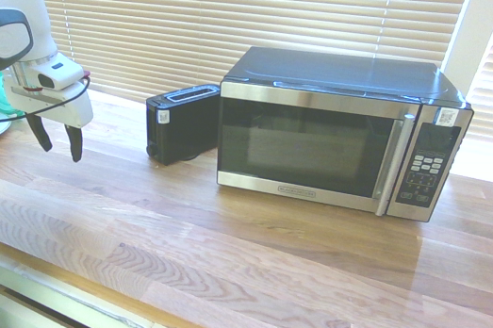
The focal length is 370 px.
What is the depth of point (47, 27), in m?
0.616
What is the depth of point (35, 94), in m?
0.687
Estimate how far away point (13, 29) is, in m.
0.540
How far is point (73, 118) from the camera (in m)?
0.665
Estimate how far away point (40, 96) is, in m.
0.683
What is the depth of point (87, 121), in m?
0.671
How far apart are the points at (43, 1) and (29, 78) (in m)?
0.127
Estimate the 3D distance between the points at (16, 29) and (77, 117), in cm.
16.8
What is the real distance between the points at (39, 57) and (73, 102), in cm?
9.0
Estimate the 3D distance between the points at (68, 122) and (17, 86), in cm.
12.6
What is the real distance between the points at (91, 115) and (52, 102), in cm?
7.3
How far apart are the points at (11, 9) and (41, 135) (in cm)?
28.2
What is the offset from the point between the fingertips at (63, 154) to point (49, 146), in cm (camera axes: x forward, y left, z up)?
1.4, 3.5, 1.6
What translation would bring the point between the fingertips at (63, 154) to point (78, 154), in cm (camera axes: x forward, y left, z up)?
-3.1, -4.2, -0.1
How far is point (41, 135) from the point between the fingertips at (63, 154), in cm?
5.8
